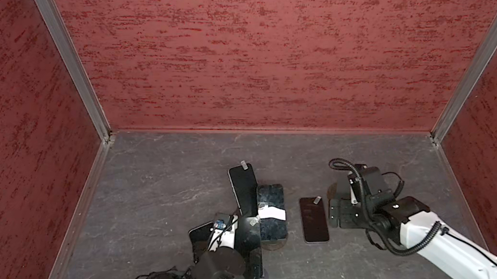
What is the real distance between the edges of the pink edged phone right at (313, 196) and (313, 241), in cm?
13.6
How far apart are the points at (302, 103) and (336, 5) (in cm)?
33.9
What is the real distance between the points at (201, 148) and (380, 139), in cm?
62.5
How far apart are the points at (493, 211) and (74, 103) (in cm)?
128.3
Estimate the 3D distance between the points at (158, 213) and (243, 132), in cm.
41.8
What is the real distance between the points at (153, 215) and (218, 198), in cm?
19.4
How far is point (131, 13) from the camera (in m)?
0.928
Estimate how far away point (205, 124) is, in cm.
125.3
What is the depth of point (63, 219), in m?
1.028
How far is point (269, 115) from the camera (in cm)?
122.0
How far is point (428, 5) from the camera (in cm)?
91.0
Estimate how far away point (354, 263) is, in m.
0.929
